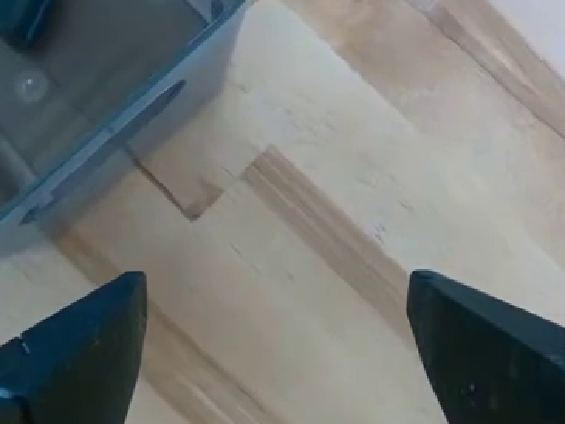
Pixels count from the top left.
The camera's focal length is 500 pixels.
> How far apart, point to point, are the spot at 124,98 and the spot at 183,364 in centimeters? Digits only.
10.6
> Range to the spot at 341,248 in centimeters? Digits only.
19.9
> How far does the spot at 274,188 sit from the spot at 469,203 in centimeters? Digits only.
7.7
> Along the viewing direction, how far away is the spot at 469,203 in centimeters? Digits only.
20.4
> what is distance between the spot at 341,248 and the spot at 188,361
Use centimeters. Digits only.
7.4
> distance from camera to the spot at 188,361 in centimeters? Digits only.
19.1
